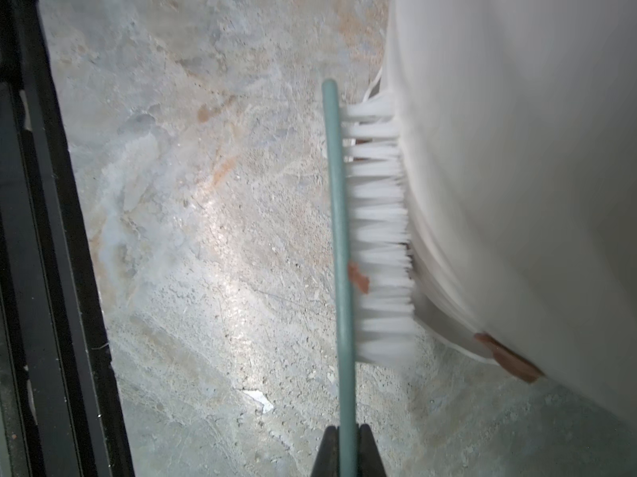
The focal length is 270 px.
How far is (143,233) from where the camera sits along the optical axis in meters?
0.186

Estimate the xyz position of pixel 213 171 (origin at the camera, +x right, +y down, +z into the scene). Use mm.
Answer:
(-66, -40, 179)

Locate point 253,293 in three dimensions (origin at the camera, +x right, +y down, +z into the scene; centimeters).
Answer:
(-4.2, 3.4, 18.1)

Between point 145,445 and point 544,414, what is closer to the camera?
point 544,414

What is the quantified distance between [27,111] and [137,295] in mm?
136

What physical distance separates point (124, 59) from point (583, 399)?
0.369m

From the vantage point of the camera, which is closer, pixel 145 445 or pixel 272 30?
pixel 272 30

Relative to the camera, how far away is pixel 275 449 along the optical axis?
0.187 m

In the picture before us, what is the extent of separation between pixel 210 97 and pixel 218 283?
4.40 inches

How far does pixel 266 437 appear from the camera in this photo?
0.187 metres

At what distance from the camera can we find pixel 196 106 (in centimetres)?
17.8

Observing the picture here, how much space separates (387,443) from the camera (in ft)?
0.596

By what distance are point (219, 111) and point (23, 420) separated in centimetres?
22.6

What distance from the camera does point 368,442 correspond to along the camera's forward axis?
0.246ft

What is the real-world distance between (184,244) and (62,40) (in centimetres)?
14.2

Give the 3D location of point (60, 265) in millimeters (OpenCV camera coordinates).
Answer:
(-169, 16, 193)

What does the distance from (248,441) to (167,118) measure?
0.207 metres

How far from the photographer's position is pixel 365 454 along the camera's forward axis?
0.229 ft

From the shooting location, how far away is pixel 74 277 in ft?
0.632

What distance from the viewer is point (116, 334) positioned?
0.192m
